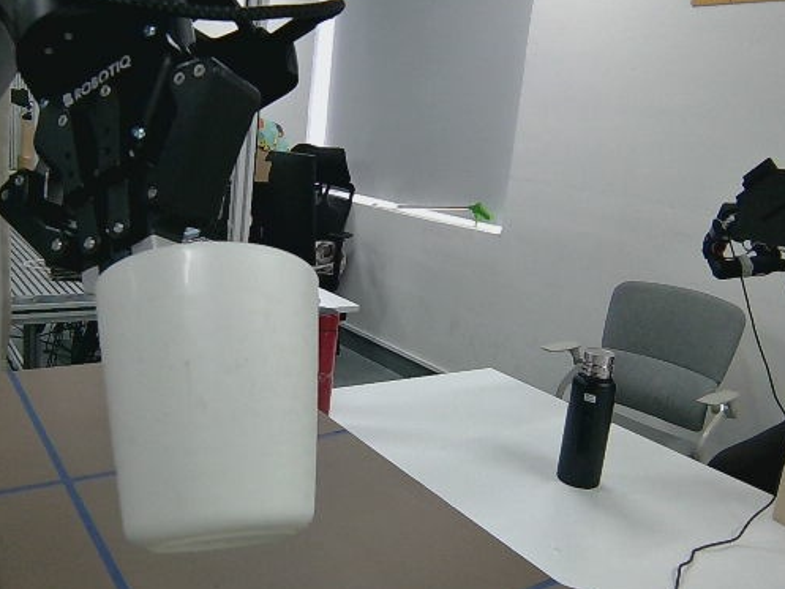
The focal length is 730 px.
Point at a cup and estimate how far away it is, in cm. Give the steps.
Pixel: (207, 322)
Endpoints: (202, 242), (227, 545)
Apparent size = √((227 − 202)² + (545 − 242)²) = 304 px
True size ≈ 11.1 cm
Distance = focal length × true size ÷ apparent size = 730 × 11.1 ÷ 304 = 26.7 cm
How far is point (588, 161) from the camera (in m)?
3.00
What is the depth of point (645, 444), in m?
1.42
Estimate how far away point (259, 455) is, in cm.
26.3
